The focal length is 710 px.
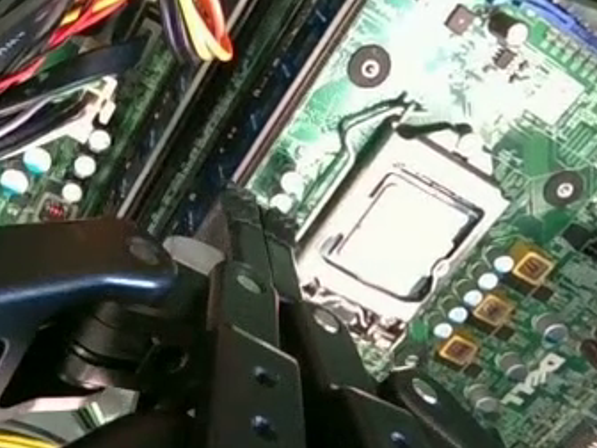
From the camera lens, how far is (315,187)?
21.6 centimetres

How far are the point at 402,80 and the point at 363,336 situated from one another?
86 millimetres

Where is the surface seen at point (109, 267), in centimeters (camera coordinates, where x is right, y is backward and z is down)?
(-2.8, -10.3, 0.6)

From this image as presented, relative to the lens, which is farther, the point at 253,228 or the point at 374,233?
the point at 374,233

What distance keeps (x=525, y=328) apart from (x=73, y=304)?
19.2 centimetres

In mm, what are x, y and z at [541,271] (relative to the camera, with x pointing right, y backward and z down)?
(76, -236, 15)

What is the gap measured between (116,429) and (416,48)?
0.496ft

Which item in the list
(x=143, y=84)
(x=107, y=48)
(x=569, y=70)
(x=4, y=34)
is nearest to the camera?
(x=4, y=34)

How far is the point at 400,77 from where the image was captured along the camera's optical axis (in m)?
0.205

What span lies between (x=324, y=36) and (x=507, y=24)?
0.049 metres

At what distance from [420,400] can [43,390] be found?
2.39 inches

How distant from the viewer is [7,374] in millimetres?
93

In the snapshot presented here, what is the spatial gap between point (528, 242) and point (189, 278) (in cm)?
14.7

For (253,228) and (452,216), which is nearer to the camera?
(253,228)

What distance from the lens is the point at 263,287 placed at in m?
0.123

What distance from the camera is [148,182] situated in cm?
19.8

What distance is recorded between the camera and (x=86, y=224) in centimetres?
10.9

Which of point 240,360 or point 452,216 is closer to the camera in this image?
point 240,360

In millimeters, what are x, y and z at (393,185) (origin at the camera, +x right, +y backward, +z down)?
(27, -215, -11)

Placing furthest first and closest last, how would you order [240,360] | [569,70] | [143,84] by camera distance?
[569,70] > [143,84] > [240,360]

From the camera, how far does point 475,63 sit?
0.678 ft

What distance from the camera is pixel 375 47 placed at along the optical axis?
7.83 inches

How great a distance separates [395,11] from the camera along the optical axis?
7.72 inches
